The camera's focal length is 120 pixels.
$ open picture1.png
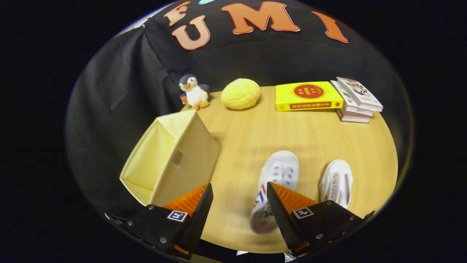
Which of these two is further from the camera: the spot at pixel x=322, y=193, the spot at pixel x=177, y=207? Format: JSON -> {"value": "spot at pixel x=322, y=193"}
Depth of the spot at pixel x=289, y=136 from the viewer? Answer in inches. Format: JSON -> {"value_in": 13.5}
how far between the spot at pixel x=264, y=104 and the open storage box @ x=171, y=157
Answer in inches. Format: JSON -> {"value_in": 16.8}
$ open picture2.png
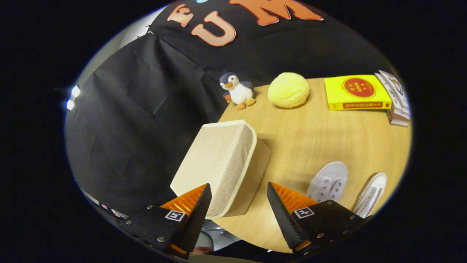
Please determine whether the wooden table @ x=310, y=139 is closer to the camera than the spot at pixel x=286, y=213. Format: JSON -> {"value": false}
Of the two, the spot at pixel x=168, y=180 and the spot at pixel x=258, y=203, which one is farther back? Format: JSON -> {"value": "spot at pixel x=168, y=180"}
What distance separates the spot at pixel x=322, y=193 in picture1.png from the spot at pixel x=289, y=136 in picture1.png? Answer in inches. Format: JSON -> {"value_in": 8.5}
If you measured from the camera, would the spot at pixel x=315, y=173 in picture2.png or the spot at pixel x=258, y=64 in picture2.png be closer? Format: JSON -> {"value": "spot at pixel x=315, y=173 in picture2.png"}
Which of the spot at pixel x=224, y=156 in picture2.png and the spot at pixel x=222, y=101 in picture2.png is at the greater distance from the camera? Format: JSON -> {"value": "spot at pixel x=222, y=101 in picture2.png"}
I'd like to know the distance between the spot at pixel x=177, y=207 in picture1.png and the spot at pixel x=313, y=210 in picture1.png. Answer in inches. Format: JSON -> {"value_in": 4.5}
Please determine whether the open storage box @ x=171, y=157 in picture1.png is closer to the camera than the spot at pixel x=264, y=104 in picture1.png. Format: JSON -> {"value": true}
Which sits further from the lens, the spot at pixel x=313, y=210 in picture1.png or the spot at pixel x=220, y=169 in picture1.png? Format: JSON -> {"value": "spot at pixel x=220, y=169 in picture1.png"}
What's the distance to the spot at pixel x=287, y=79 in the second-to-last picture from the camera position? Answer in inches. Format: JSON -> {"value_in": 22.3}
